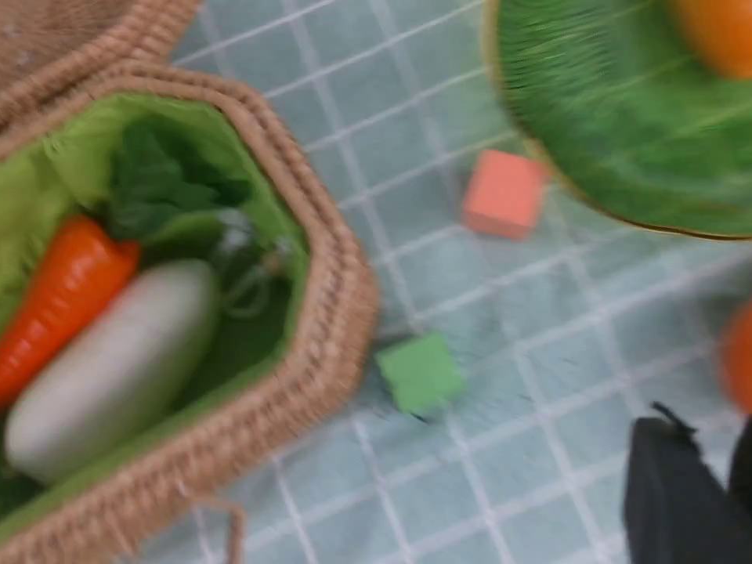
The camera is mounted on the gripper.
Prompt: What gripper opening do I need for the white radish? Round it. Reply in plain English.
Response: About 2 in across.

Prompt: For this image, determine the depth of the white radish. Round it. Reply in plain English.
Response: 14 in, roughly.

